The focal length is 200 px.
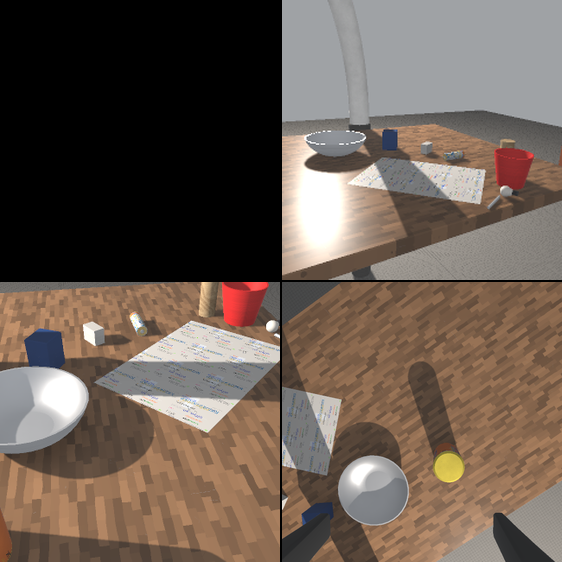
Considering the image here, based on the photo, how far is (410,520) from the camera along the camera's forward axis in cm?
54.3

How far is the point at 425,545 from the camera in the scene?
54.2 centimetres

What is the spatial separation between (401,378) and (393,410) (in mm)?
88

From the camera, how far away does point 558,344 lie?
0.490 m

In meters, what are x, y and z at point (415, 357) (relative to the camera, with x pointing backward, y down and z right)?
(-0.521, -0.170, -0.016)

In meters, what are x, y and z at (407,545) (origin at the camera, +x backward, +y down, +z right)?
(-0.546, 0.337, -0.038)

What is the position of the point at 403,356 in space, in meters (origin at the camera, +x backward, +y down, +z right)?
(-0.523, -0.173, -0.047)

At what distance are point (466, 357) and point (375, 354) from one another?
239 mm

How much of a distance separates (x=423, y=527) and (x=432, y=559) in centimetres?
9.2

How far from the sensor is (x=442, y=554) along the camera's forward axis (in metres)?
0.540

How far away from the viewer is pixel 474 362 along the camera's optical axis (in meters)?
0.509

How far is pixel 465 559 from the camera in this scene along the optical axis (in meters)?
1.252

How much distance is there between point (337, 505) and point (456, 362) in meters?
0.501

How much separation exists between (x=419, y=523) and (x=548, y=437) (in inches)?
16.33

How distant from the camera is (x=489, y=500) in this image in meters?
0.523

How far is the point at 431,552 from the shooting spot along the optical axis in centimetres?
54.2

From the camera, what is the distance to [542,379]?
498 mm

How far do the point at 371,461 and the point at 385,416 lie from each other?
12.4cm
